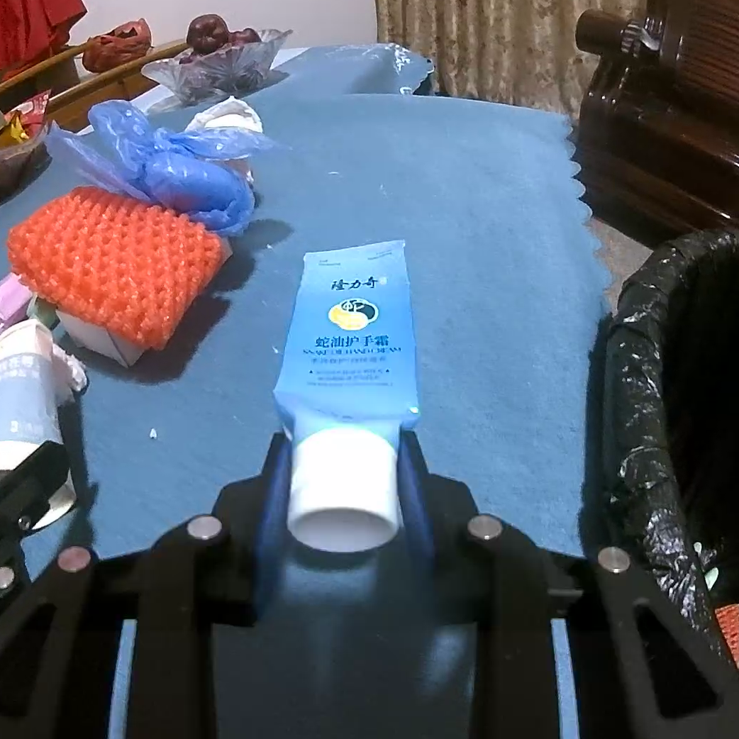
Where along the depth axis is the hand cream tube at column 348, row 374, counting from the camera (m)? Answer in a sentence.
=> The hand cream tube at column 348, row 374 lies at roughly 0.141 m from the camera.
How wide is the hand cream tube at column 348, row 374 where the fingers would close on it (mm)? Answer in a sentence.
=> To grasp the hand cream tube at column 348, row 374, the gripper must open about 44 mm.
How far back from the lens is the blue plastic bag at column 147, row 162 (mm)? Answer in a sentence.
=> The distance from the camera to the blue plastic bag at column 147, row 162 is 191 mm.
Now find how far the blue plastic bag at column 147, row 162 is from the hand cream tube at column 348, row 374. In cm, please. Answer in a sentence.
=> The direct distance between the hand cream tube at column 348, row 374 and the blue plastic bag at column 147, row 162 works out to 15.1 cm.
